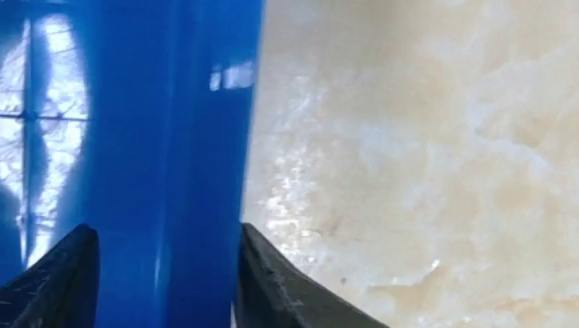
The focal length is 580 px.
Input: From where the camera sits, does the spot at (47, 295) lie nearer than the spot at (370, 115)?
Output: Yes.
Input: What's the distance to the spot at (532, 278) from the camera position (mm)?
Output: Roughly 223 millimetres.
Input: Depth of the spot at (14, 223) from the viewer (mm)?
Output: 176 millimetres or so.
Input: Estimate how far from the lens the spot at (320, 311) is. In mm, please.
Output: 92 millimetres or so.
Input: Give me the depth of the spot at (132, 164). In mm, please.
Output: Somewhere near 178 millimetres.
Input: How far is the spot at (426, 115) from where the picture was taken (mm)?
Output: Roughly 201 millimetres from the viewpoint.
